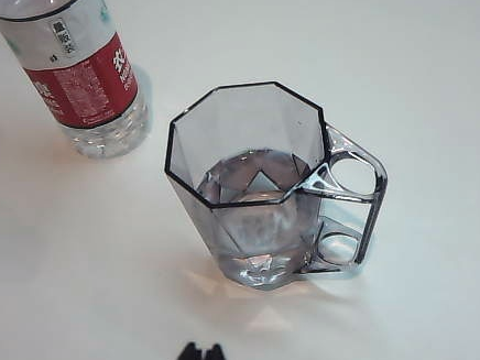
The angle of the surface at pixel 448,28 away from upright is 90 deg.
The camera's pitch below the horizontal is 53 deg.
